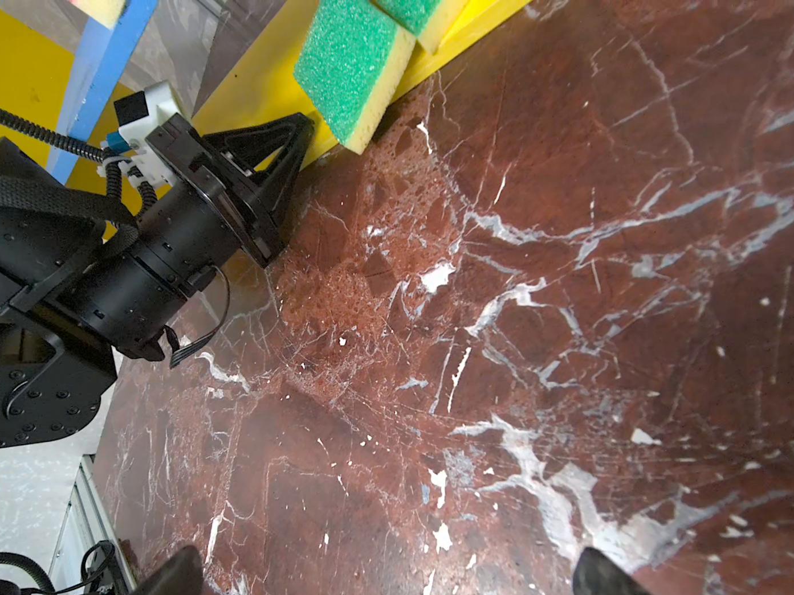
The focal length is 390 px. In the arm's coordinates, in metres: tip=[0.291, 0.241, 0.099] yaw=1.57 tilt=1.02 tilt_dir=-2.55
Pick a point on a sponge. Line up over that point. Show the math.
Sponge: pixel (353, 60)
Spot straight below the gripper: (527, 529)
Offset right in the image ~ -0.061 m
Offset up in the image ~ 0.257 m
Image right, in the arm's axes = (cos(yaw), sin(yaw)) = (cos(1.57), sin(1.57)) = (0.001, 1.000)
Image up, in the arm's axes = (-sin(yaw), cos(yaw)) = (-1.000, 0.001)
Move = offset right * image right + offset up * image up = -0.061 * (0.001, 1.000) + 0.257 * (-1.000, 0.001) = (-0.257, -0.061) m
Target = tip + move = (0.291, 0.241) + (-0.257, -0.061) = (0.034, 0.180) m
Length of the move = sqrt((-0.257)**2 + (-0.061)**2) = 0.264 m
Lined up to begin with (within 0.02 m)? 0.264 >= 0.02, so no
